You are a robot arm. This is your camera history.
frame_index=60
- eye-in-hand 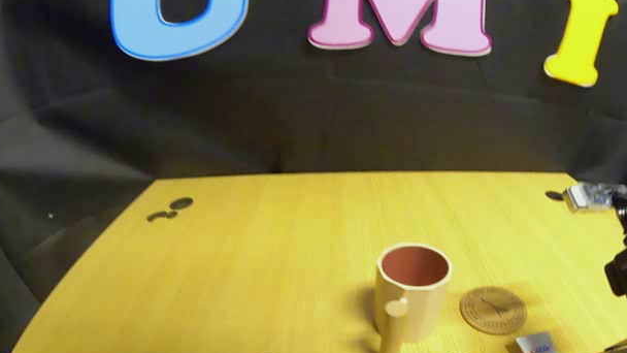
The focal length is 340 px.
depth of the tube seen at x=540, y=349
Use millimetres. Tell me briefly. That's 263 millimetres.
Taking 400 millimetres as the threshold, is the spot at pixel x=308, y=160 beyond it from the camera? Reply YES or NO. YES
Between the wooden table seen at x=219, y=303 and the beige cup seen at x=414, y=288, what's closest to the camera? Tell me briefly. I'd say the beige cup.
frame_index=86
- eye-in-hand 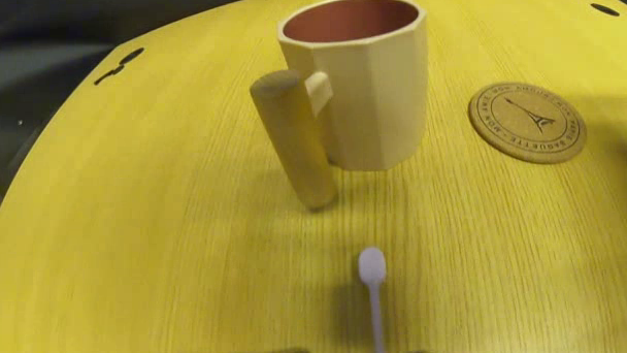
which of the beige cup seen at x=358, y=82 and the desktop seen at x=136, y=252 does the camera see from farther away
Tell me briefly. It's the desktop.
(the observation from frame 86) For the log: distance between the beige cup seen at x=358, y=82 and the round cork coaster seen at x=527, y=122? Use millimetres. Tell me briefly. approx 145 millimetres
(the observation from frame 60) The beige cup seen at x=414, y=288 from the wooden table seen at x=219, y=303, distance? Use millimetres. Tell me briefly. The distance is about 259 millimetres.
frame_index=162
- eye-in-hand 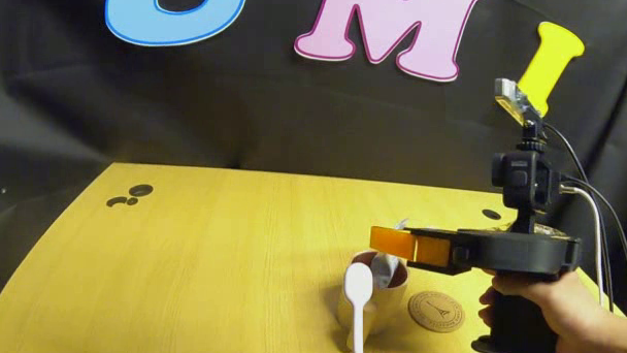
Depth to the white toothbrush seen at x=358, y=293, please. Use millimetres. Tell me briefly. 148 millimetres, roughly.
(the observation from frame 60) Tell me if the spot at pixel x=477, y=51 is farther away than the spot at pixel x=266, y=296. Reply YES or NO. YES
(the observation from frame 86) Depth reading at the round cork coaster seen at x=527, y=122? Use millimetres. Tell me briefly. 207 millimetres, roughly.
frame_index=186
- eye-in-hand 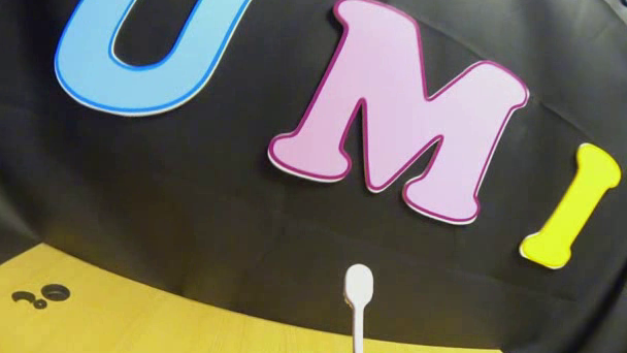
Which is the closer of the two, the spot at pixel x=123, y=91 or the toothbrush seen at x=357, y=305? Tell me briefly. That's the toothbrush seen at x=357, y=305.
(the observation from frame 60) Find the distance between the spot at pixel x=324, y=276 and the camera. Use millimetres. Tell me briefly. The spot at pixel x=324, y=276 sits about 437 millimetres away.
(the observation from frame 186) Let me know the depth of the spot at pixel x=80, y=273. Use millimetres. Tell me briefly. About 484 millimetres from the camera.
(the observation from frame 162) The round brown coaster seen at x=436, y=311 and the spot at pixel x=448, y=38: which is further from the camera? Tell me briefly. The spot at pixel x=448, y=38 is deeper.
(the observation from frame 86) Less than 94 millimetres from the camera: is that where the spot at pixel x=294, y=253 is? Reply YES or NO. NO
